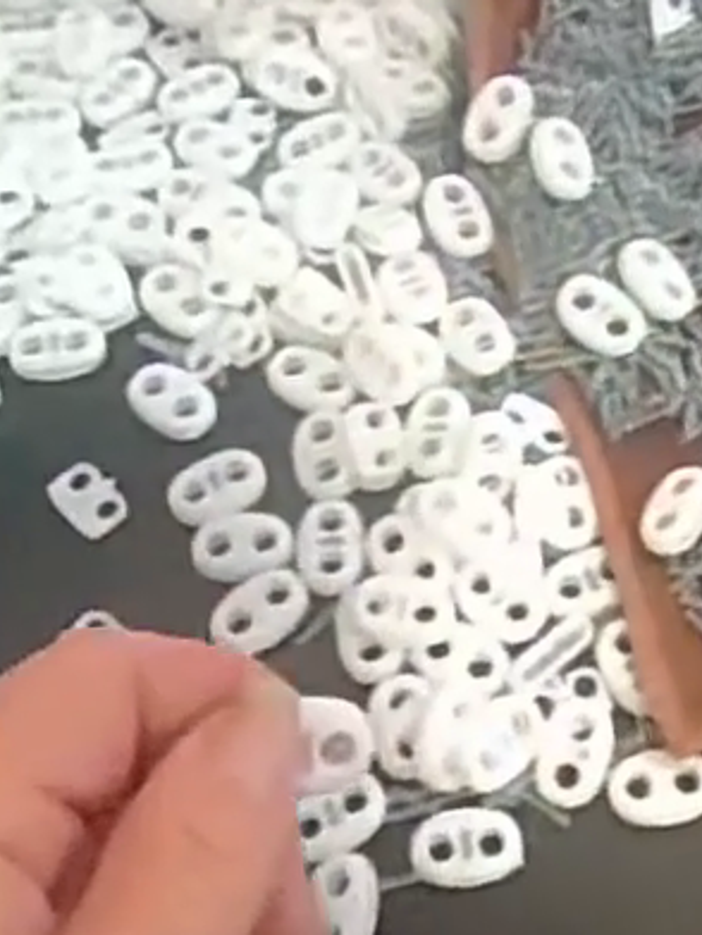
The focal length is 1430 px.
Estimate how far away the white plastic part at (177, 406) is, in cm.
33.7
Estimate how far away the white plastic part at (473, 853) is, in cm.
29.1
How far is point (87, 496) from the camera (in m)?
0.33
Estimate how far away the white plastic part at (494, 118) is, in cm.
35.6
